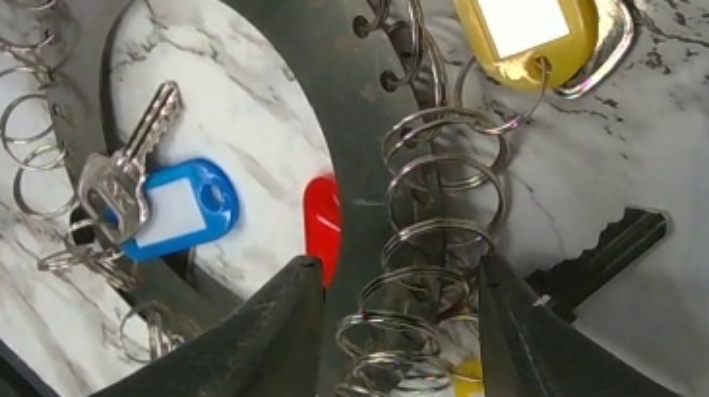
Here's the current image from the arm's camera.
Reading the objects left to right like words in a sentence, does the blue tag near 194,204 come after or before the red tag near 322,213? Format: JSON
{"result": "before"}
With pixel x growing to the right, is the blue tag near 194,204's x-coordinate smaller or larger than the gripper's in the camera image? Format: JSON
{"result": "smaller"}
